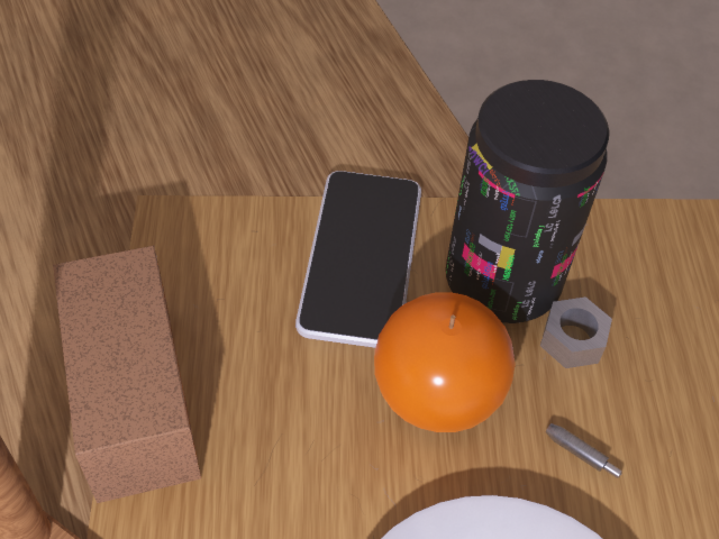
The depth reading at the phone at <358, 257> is sixty-six centimetres.
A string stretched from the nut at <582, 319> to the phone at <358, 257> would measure fifteen centimetres.
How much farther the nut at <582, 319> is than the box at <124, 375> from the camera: ten centimetres.
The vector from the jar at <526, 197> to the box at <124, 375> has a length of twenty-four centimetres.
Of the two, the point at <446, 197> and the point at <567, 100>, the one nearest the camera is the point at <567, 100>.
